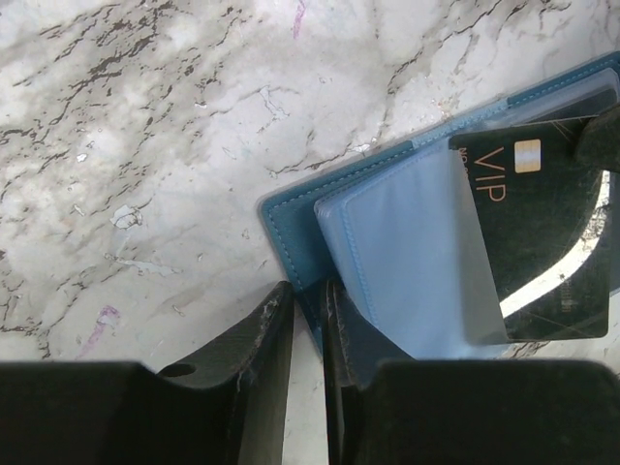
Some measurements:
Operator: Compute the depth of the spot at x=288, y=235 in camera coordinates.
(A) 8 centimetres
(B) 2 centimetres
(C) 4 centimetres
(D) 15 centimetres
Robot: (D)
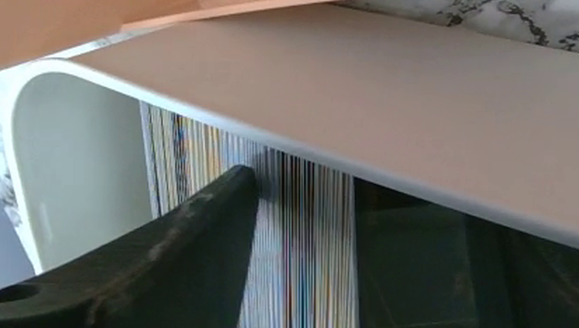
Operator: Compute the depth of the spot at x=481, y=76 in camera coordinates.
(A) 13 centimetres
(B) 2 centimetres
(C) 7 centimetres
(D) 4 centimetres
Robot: (A)
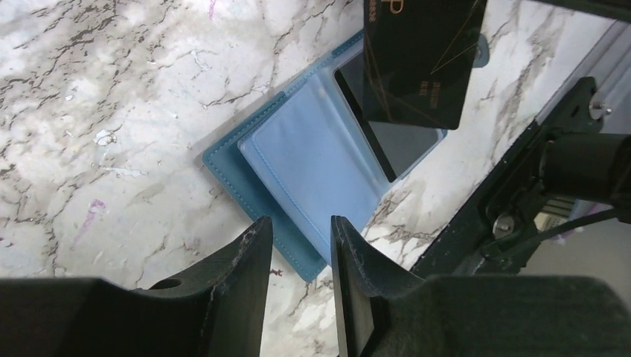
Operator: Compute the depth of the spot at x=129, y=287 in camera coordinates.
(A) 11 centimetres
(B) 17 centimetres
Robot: (B)
